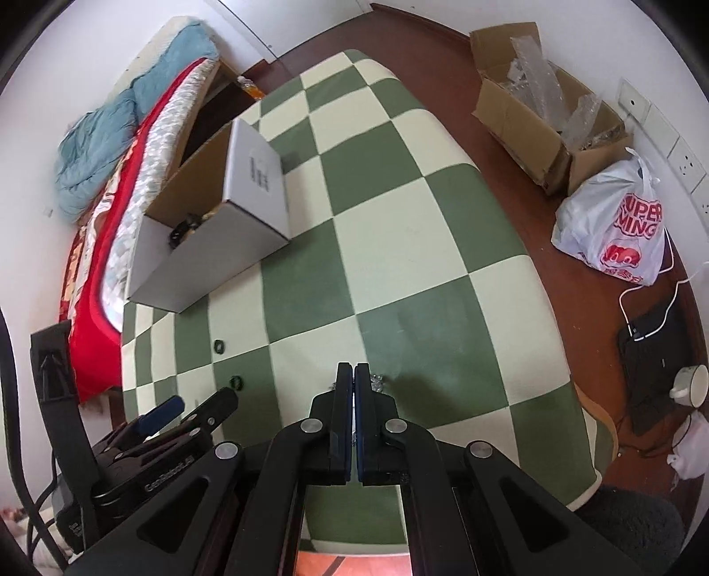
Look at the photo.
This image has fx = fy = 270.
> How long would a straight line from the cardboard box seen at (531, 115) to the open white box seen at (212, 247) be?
63.1 cm
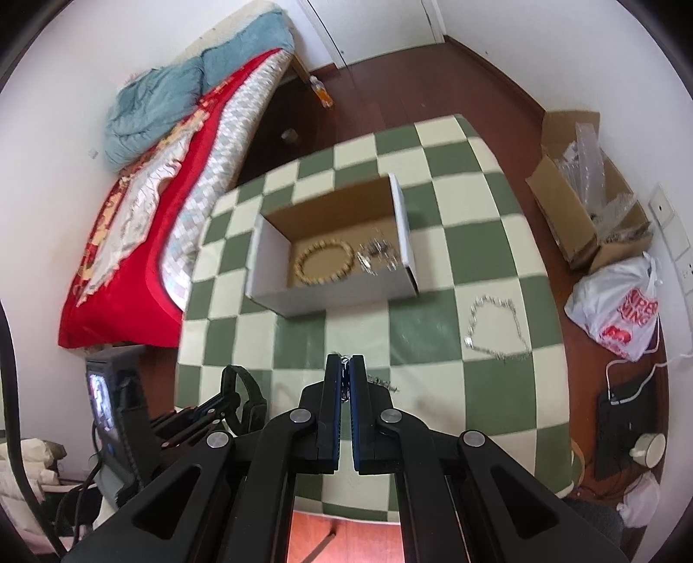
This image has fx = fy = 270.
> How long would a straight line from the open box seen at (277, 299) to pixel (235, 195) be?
35.5 cm
